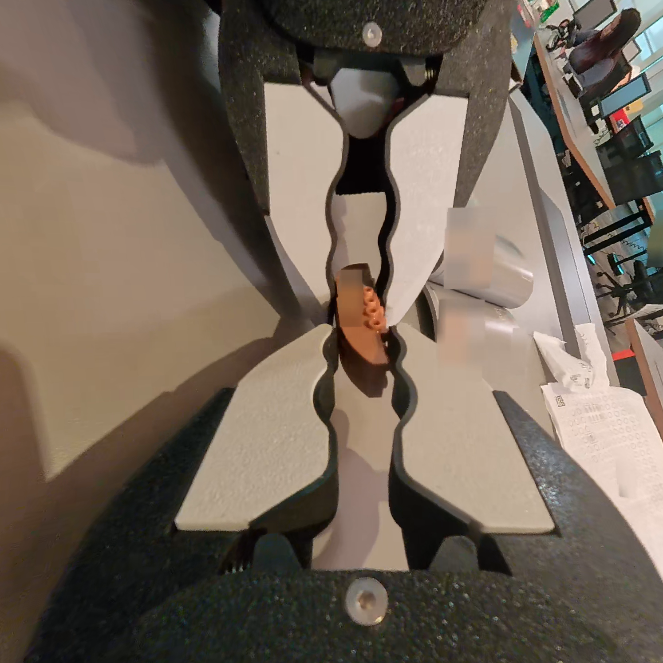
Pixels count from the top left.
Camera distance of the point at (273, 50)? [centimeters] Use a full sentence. The camera is separated from the point at (273, 50) by 12 cm.
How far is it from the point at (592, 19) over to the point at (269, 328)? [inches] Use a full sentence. Between the point at (592, 19) and the point at (269, 328), the distance is 184 in.
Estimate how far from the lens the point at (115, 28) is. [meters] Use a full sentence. The distance from the camera to the point at (115, 28) is 0.18 m.
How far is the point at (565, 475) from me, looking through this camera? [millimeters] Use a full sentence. The distance between the lens and the point at (565, 475) is 67 mm.
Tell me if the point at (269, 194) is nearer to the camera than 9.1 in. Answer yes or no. yes
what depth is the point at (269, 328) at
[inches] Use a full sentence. The camera sees the point at (269, 328) at a depth of 7 in.
